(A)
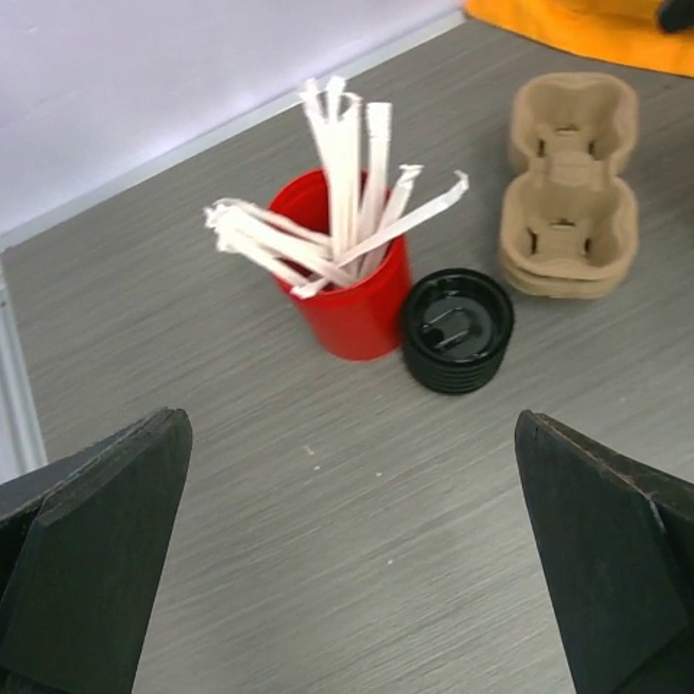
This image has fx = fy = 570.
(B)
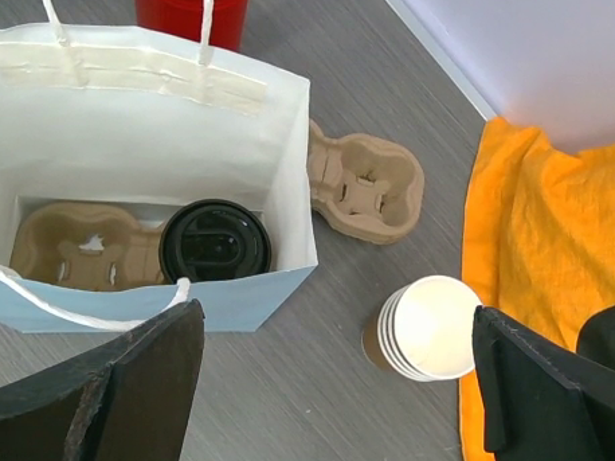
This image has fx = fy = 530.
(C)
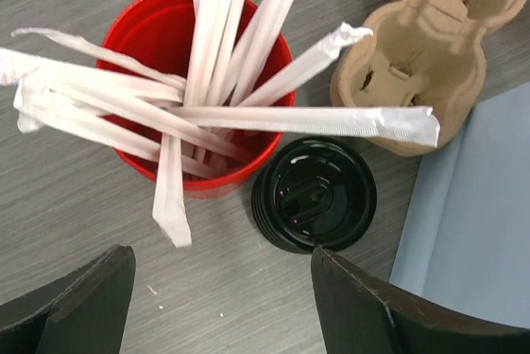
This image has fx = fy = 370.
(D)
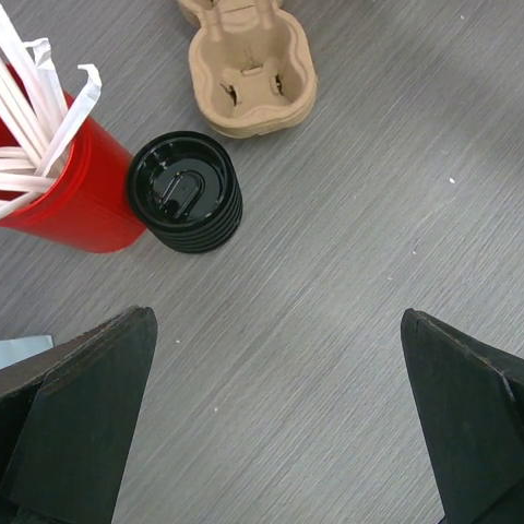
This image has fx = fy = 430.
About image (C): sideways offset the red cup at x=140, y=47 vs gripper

left: 5.0 cm

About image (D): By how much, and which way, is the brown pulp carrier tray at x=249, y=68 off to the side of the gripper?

left: 3.0 cm

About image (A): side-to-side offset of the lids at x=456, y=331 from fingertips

right: 8.0 cm

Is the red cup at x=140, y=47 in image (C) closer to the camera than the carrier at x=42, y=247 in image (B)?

yes

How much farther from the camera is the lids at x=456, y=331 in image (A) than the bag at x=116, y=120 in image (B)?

10.5 cm

